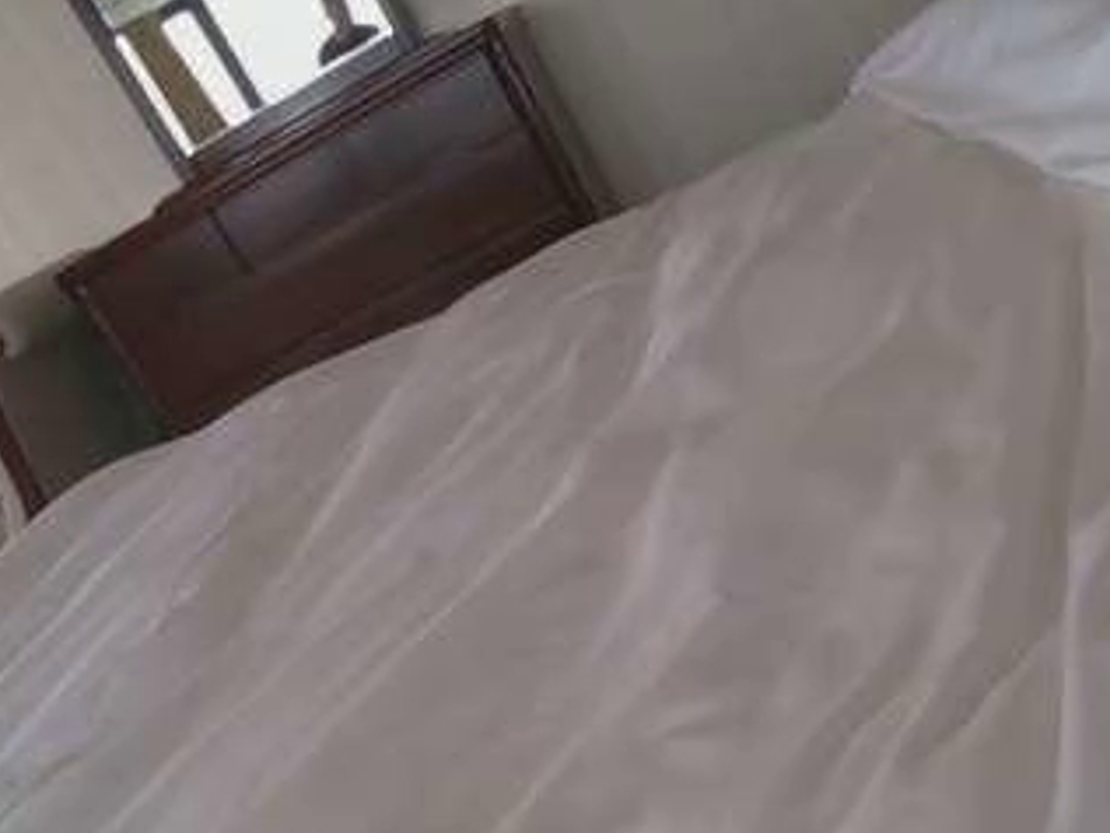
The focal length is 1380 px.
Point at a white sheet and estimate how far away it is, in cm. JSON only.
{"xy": [908, 502], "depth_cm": 55.1}
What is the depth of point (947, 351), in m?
0.67
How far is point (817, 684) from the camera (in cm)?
47.2
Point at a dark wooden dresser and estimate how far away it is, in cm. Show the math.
Location: (432, 173)
Opposite edges: (121, 356), (553, 105)
Span in pixels = √((553 - 121)² + (356 - 105)²) = 500 px
Actual span ≈ 115.1 cm
Depth = focal length × actual span / span in pixels = 1380 × 115.1 / 500 = 317.7 cm
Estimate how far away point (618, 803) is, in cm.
48.0
